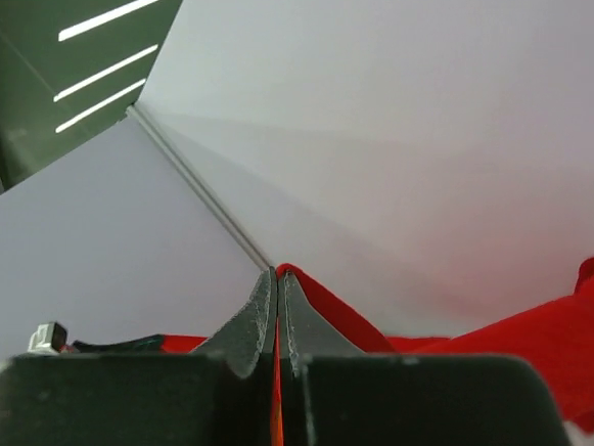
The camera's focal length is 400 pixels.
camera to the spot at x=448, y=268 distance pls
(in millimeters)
658
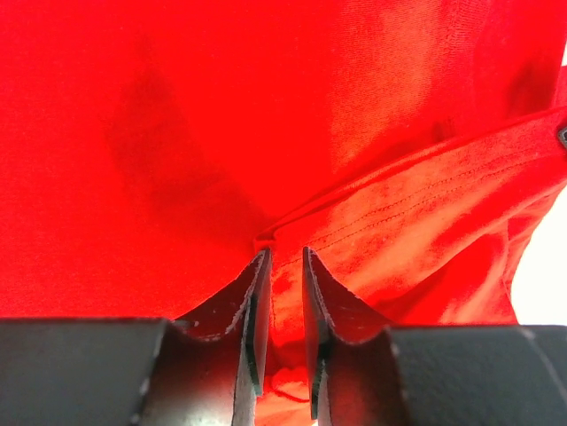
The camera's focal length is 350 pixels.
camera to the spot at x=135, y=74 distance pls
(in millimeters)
104
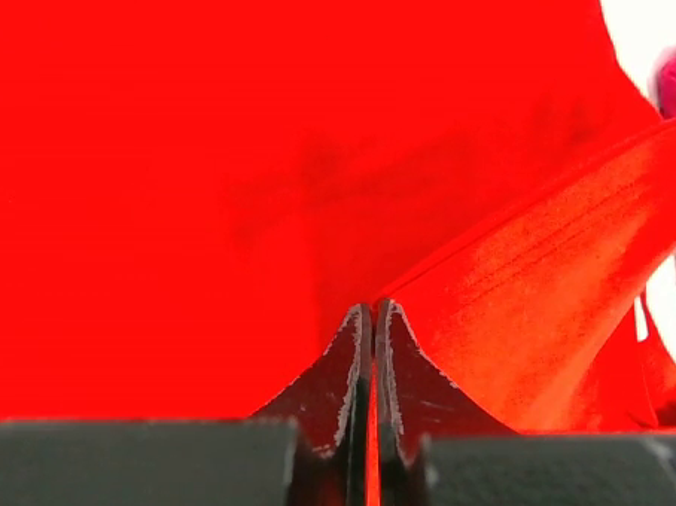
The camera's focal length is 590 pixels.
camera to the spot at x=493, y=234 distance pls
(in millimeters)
176
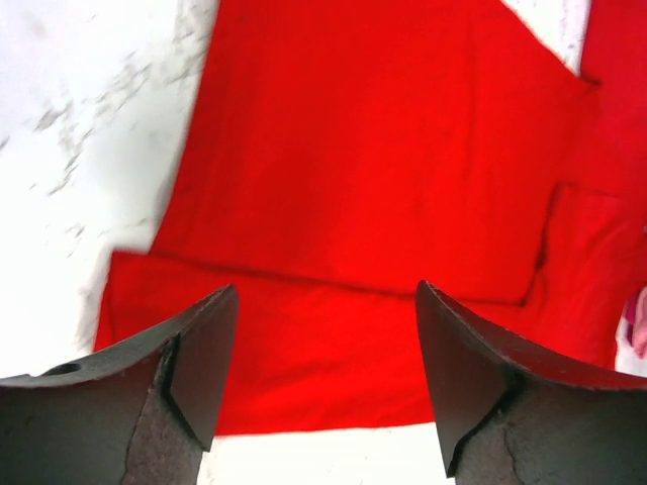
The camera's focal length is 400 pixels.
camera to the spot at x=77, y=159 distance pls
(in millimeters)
191
